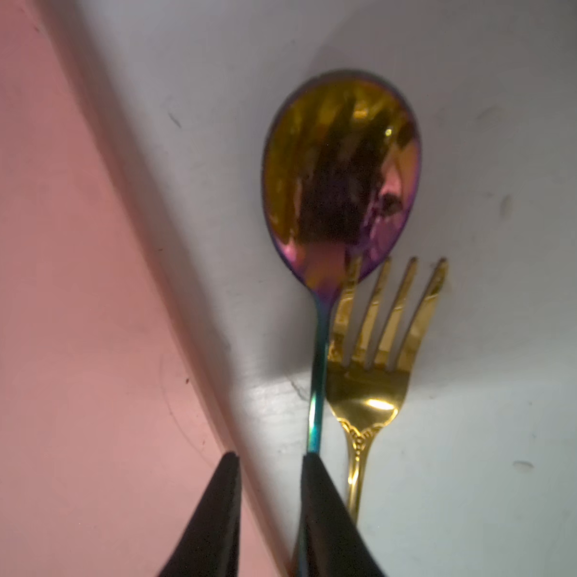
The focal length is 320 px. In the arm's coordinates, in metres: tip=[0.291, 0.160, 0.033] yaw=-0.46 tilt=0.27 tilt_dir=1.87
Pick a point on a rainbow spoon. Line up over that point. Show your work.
Rainbow spoon: pixel (342, 170)
Going straight down, the gripper lands at: (283, 415)
Error right in the picture ≈ 0.016 m
Error up in the picture ≈ 0.078 m
Picture right, in the arm's axes = (cos(yaw), sin(yaw)) = (cos(-0.46), sin(-0.46)) = (0.896, -0.444)
Picture up, in the arm's axes = (-sin(yaw), cos(yaw)) = (0.444, 0.896)
Move = error right × picture right + error up × picture up = 0.016 × (0.896, -0.444) + 0.078 × (0.444, 0.896) = (0.049, 0.063) m
Goal = tip + move = (0.291, 0.160) + (0.049, 0.063) = (0.340, 0.223) m
Length of the move = √(0.049² + 0.063²) = 0.080 m
Lined up already (within 0.02 m)? 0.080 ≥ 0.02, so no
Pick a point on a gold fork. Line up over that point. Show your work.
Gold fork: pixel (371, 384)
Going straight down, the gripper lands at: (283, 415)
Error right in the picture ≈ 0.030 m
Error up in the picture ≈ 0.017 m
Picture right, in the arm's axes = (cos(yaw), sin(yaw)) = (cos(-0.46), sin(-0.46)) = (0.896, -0.444)
Picture up, in the arm's axes = (-sin(yaw), cos(yaw)) = (0.444, 0.896)
Move = error right × picture right + error up × picture up = 0.030 × (0.896, -0.444) + 0.017 × (0.444, 0.896) = (0.034, 0.002) m
Goal = tip + move = (0.291, 0.160) + (0.034, 0.002) = (0.325, 0.162) m
Length of the move = √(0.034² + 0.002²) = 0.034 m
Lined up already (within 0.02 m)? 0.034 ≥ 0.02, so no
